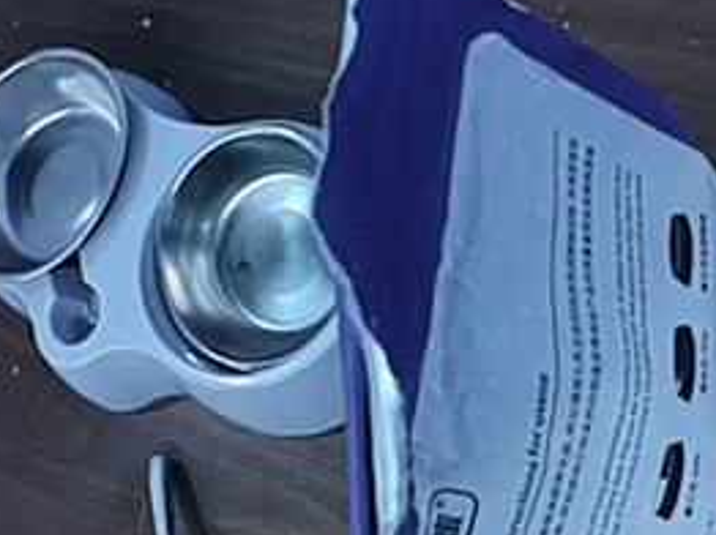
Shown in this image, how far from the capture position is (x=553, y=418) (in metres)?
0.175

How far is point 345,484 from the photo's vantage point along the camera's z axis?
1.498 feet

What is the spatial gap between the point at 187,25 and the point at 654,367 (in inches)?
17.76

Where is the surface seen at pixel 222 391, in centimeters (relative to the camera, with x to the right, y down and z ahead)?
(-6.4, 5.9, 43.4)

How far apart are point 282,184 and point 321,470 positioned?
5.81 inches

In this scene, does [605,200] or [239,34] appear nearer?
[605,200]

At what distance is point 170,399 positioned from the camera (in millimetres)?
496

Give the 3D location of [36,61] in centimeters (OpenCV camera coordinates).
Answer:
(-19.2, -11.7, 51.9)

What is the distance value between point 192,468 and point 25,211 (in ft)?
0.625

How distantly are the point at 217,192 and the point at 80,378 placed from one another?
12.3 cm

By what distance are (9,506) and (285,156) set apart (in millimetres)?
268

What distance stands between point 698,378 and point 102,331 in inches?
13.08

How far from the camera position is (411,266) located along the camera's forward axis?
0.150m

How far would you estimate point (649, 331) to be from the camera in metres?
0.196

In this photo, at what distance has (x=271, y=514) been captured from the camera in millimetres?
457

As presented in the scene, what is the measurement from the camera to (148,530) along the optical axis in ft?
1.574

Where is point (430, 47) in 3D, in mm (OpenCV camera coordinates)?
(13, -39, 162)

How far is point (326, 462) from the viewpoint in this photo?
454 millimetres

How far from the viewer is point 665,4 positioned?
0.456 m
